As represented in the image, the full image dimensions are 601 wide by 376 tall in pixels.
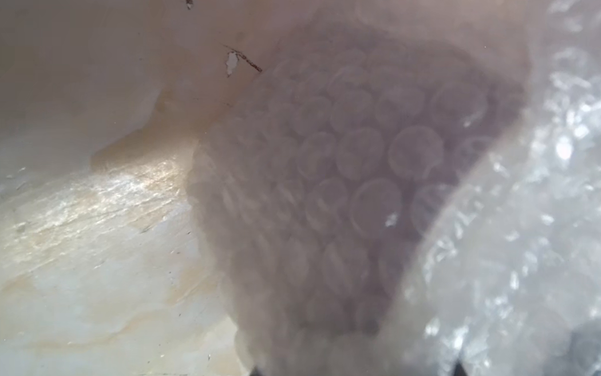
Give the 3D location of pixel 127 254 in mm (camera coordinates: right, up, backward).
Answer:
(-54, -18, -134)

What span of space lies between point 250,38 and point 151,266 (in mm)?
78

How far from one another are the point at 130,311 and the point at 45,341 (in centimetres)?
2.3

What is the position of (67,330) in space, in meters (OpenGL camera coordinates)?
(-0.071, -0.039, -0.137)

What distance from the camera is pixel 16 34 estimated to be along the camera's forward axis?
95mm

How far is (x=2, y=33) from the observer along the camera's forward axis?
0.307ft

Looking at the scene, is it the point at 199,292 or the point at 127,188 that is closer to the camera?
the point at 127,188

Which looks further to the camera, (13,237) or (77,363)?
(77,363)

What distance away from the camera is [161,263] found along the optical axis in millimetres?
142

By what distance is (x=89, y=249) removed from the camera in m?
0.128

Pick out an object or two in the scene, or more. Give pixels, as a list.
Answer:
- mug [360,176]

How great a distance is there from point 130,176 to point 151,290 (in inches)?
1.64

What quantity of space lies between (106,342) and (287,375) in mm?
98

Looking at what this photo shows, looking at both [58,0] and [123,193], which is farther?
[123,193]

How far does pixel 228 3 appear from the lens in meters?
0.111

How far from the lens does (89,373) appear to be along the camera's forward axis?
0.487 ft

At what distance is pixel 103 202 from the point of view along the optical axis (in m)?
0.123

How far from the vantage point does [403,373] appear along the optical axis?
0.065m
